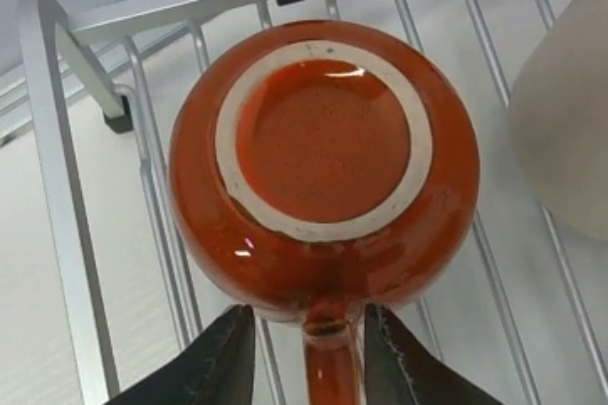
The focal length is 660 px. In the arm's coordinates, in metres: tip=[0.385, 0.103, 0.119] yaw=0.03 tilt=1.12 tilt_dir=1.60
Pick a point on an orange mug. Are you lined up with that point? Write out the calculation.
Orange mug: pixel (324, 162)
Where the gripper would land, going straight down: (307, 326)
Gap right in the image ≈ 0.004 m
Gap up in the image ≈ 0.037 m
Image right, in the arm's axes = (cos(yaw), sin(yaw)) = (cos(0.03), sin(0.03)) = (1.000, 0.030)
Image up, in the arm's axes = (-sin(yaw), cos(yaw)) = (-0.030, 1.000)
Move = gap right × image right + gap up × image up = 0.004 × (1.000, 0.030) + 0.037 × (-0.030, 1.000) = (0.003, 0.037) m
Target = tip + move = (0.385, 0.103) + (0.003, 0.037) = (0.388, 0.140) m
Distance to move = √(0.003² + 0.037²) = 0.037 m
Lined up (within 0.02 m)? 0.037 ≥ 0.02, so no
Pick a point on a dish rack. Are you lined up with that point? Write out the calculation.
Dish rack: pixel (68, 34)
Where the gripper would land, going straight down: (307, 326)
Gap right in the image ≈ -0.073 m
Gap up in the image ≈ 0.091 m
Image right, in the arm's axes = (cos(yaw), sin(yaw)) = (cos(0.03), sin(0.03)) = (1.000, 0.030)
Image up, in the arm's axes = (-sin(yaw), cos(yaw)) = (-0.030, 1.000)
Move = gap right × image right + gap up × image up = -0.073 × (1.000, 0.030) + 0.091 × (-0.030, 1.000) = (-0.076, 0.089) m
Target = tip + move = (0.385, 0.103) + (-0.076, 0.089) = (0.309, 0.192) m
Distance to move = √((-0.076)² + 0.089²) = 0.117 m
Lined up (within 0.02 m)? 0.117 ≥ 0.02, so no
